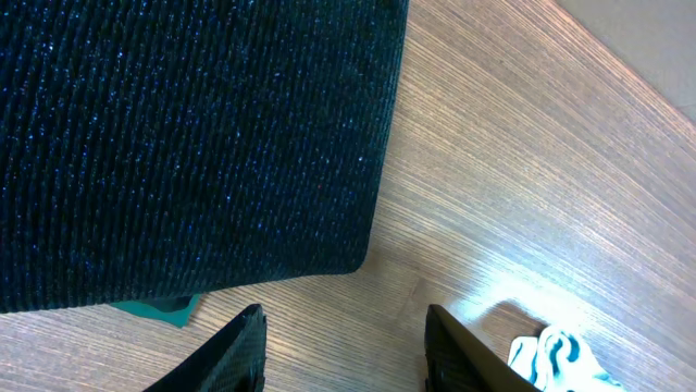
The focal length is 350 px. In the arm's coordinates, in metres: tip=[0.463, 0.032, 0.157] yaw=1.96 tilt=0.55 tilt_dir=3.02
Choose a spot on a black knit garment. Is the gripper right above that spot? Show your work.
Black knit garment: pixel (186, 142)
Where the gripper would land: (308, 279)
Gap right in the image: about -0.044 m
Gap up in the image: about 0.051 m
Image right, in the arm's axes = (cos(yaw), sin(yaw)) = (cos(1.96), sin(1.96)) = (-0.379, 0.925)
Image up, in the arm's axes = (-sin(yaw), cos(yaw)) = (-0.925, -0.379)
Move = gap right * image right + gap up * image up = -0.044 * (-0.379, 0.925) + 0.051 * (-0.925, -0.379) = (-0.030, -0.060) m
Goal = tip + move = (0.463, 0.032) + (-0.030, -0.060) = (0.433, -0.028) m
Length of the move = sqrt((-0.030)^2 + (-0.060)^2) = 0.067 m
Lined up (within 0.02 m)? 0.067 >= 0.02, so no
